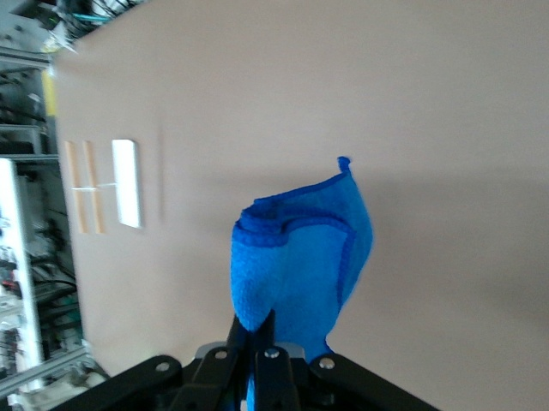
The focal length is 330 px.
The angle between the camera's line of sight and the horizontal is 48°.
